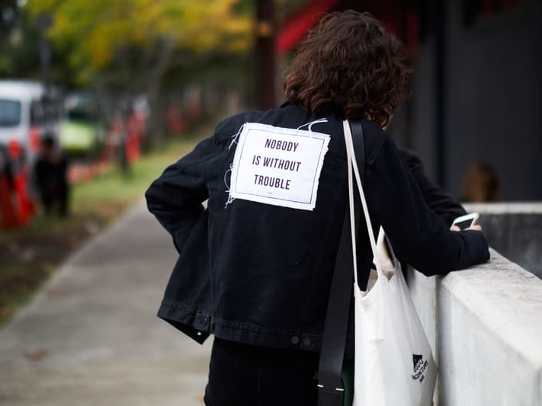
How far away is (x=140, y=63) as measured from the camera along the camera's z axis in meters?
26.5

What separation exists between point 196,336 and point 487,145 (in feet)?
24.9

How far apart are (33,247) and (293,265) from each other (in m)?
8.94

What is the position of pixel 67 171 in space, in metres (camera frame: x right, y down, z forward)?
(-3.05, -0.47, 13.64)

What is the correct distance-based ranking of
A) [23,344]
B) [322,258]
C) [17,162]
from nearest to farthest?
[322,258]
[23,344]
[17,162]

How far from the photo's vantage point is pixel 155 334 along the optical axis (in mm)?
6683

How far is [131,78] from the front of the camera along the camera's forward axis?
2511 centimetres

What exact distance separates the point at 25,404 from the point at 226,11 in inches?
850

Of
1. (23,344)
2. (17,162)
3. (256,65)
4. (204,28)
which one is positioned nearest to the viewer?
(23,344)

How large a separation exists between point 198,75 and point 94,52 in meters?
18.5

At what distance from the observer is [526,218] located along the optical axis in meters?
4.40

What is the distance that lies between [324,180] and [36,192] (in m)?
13.4

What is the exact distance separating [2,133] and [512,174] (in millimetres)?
9319

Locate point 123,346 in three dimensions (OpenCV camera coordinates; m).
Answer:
(-1.03, 1.01, 6.35)

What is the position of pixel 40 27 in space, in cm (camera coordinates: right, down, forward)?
(-356, -271, 1408)

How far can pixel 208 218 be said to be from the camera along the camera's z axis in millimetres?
2471

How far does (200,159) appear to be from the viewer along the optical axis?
2485 mm

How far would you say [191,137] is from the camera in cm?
4070

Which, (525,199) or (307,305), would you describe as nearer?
(307,305)

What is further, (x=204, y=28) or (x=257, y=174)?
(x=204, y=28)

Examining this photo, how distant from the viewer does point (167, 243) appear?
37.2ft

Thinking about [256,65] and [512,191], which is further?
[256,65]

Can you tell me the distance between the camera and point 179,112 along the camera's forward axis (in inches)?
1932
